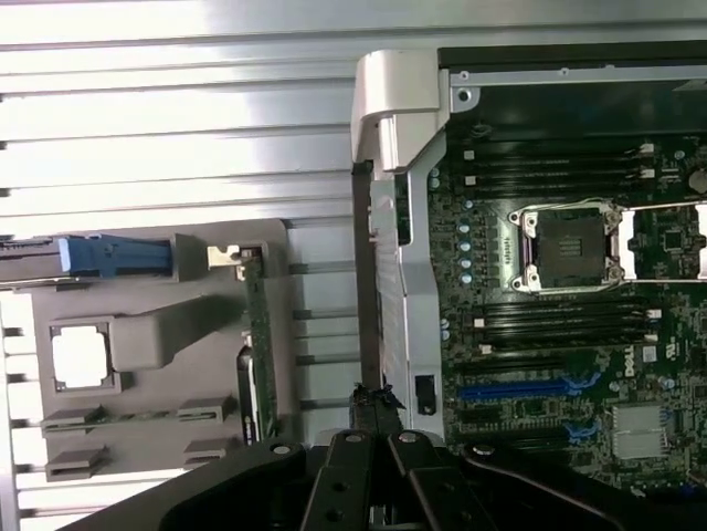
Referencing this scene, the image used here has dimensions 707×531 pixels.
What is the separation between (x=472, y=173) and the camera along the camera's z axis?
1.161ft

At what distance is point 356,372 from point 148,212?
227 millimetres

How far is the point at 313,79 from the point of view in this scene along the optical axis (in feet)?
1.22

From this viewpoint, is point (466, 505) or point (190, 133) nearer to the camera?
point (466, 505)

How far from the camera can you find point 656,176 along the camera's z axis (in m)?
0.36

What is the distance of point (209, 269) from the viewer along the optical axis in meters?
0.37

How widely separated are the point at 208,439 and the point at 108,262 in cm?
19.4

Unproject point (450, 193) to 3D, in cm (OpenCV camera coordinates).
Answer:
(8.1, -6.4, 36.0)

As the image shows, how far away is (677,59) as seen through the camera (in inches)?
8.40

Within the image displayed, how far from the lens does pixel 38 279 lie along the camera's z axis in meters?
0.22

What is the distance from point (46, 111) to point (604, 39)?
0.49m

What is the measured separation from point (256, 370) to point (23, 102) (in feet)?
1.02

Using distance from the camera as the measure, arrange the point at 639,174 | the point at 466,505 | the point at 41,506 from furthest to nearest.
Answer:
the point at 41,506 → the point at 639,174 → the point at 466,505

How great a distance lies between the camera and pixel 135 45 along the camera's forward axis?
1.213ft

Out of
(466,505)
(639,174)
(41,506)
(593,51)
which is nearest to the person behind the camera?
(466,505)

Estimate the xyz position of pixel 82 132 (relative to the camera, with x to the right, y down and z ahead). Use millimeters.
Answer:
(-233, -119, 371)

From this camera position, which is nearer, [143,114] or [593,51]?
[593,51]

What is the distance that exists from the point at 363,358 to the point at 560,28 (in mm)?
332

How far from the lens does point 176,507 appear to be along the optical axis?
0.08 metres

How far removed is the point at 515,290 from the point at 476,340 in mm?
53

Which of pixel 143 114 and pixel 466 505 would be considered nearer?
pixel 466 505

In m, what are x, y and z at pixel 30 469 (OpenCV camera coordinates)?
(-0.283, 0.174, 0.377)

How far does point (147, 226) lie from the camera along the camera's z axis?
373 millimetres
